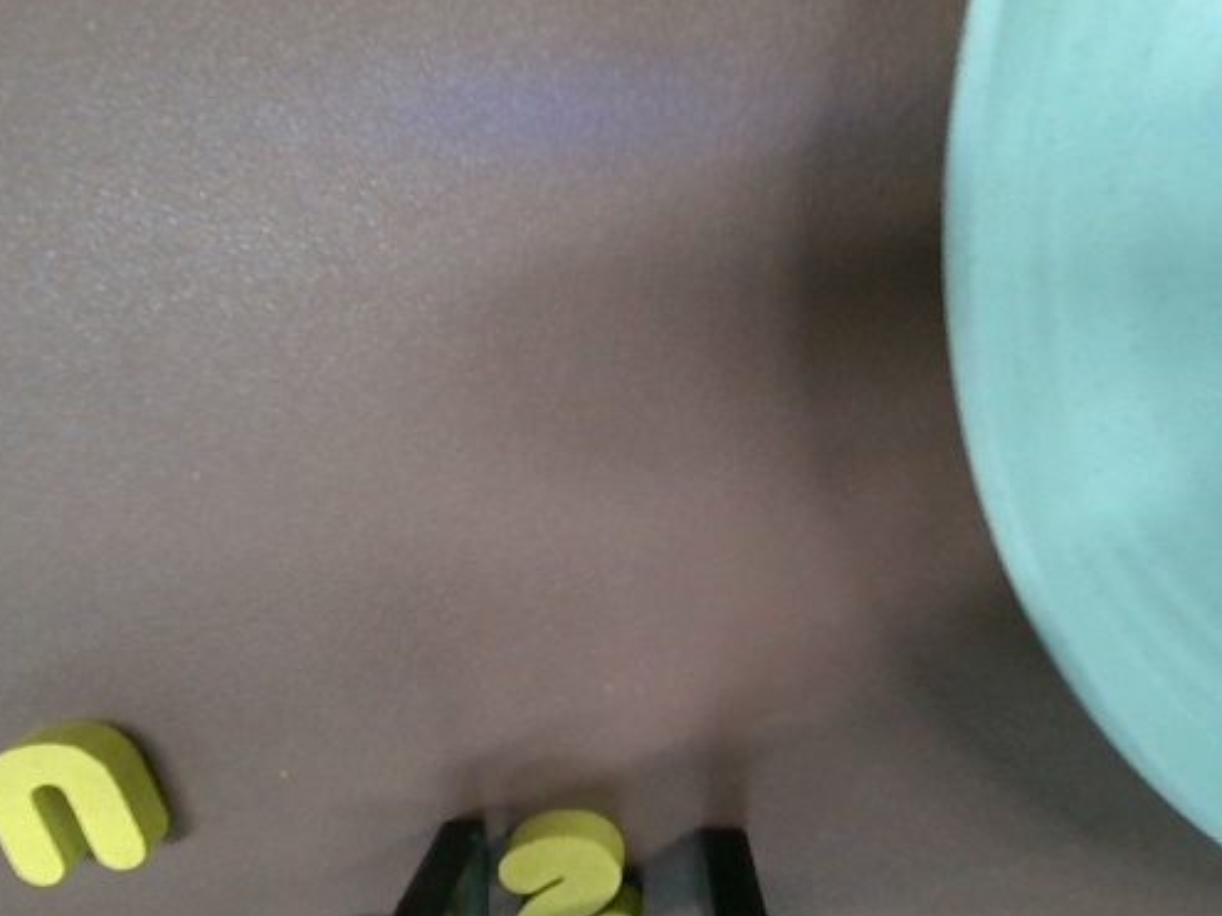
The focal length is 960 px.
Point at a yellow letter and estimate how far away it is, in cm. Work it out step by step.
Position in the image: (70, 791)
Edge pixels: (0, 841), (146, 768)
Size in pixels = √((146 − 0)² + (841 − 768)²) = 163 px
Real size ≈ 2.5 cm
Depth = focal length × real size ÷ size in pixels = 960 × 2.5 ÷ 163 = 14.7 cm
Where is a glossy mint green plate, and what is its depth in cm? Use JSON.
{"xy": [1193, 191], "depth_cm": 11.7}
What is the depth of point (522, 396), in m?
0.13
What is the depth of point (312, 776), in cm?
15.4
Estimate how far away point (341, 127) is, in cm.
12.4
